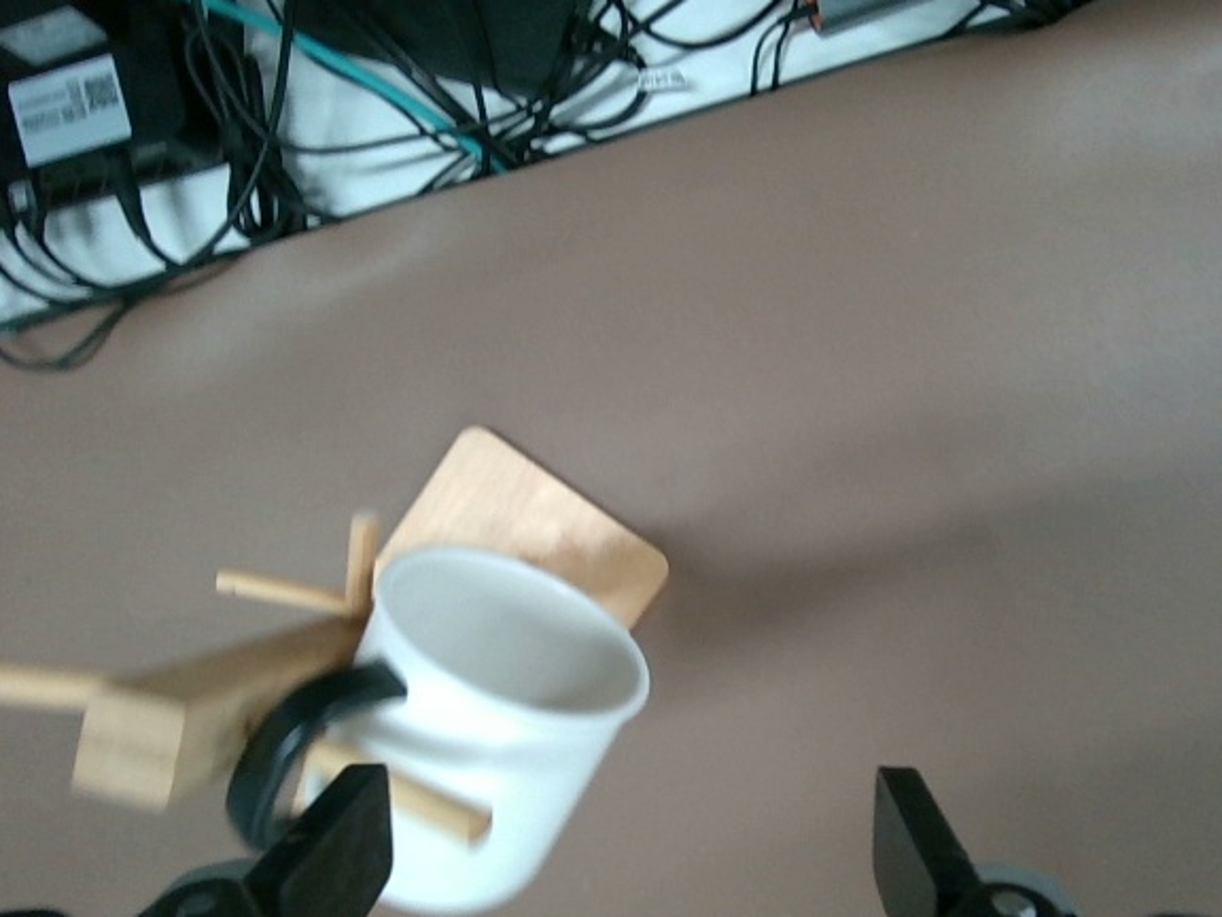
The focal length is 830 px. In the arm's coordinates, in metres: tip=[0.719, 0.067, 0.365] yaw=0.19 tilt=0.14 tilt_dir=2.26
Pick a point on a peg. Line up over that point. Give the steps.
Peg: pixel (438, 807)
Spot straight below the gripper: (709, 616)
Gap right in the picture ~ -0.054 m
Gap up in the picture ~ -0.011 m
Picture right, in the arm's axes = (cos(yaw), sin(yaw)) = (cos(0.19), sin(0.19)) = (0.982, 0.189)
Picture up, in the arm's axes = (-sin(yaw), cos(yaw)) = (-0.189, 0.982)
Move = gap right * picture right + gap up * picture up = -0.054 * (0.982, 0.189) + (-0.011) * (-0.189, 0.982) = (-0.051, -0.021) m
Target = tip + move = (0.719, 0.067) + (-0.051, -0.021) = (0.668, 0.046) m
Distance to move = sqrt((-0.051)**2 + (-0.021)**2) = 0.055 m
Lined up before moving (within 0.02 m)? 0.055 >= 0.02, so no
